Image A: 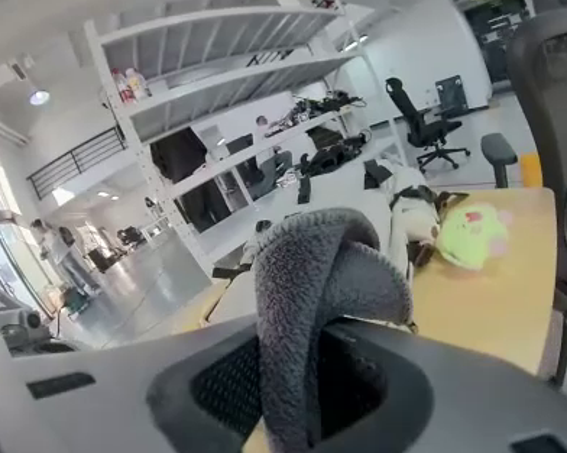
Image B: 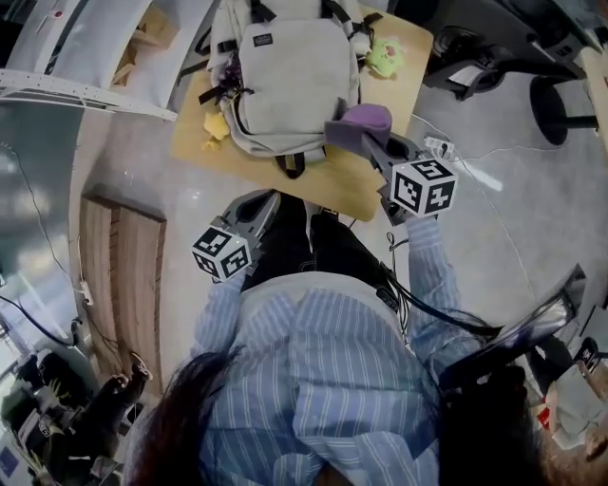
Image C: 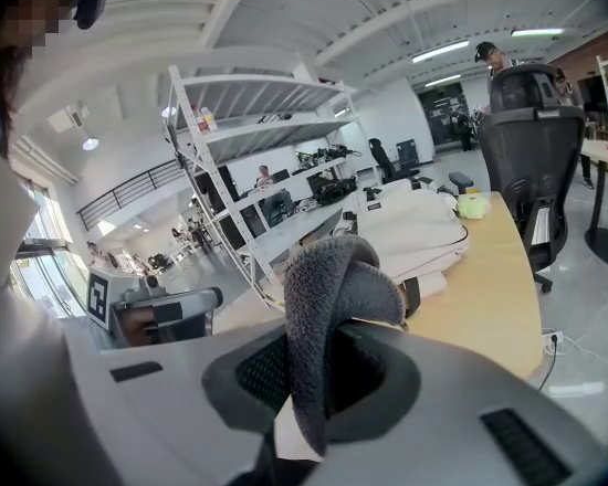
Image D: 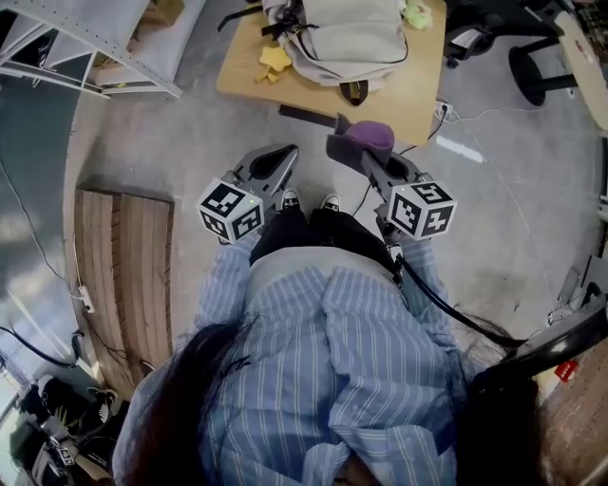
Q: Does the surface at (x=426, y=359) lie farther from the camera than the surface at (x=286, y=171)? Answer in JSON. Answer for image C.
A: {"value": false}
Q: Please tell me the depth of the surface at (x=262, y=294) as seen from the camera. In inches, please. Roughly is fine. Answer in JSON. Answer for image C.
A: {"value_in": 65}
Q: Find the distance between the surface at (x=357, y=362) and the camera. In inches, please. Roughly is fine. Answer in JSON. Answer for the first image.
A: {"value_in": 3}
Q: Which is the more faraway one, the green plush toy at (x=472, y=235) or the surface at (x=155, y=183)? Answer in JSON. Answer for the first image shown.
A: {"value": "surface at (x=155, y=183)"}
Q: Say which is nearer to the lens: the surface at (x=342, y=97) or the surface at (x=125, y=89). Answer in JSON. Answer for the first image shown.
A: {"value": "surface at (x=125, y=89)"}
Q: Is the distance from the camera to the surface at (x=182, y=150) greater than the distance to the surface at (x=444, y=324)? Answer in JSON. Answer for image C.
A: {"value": true}
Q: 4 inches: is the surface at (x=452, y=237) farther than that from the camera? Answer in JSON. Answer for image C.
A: {"value": true}
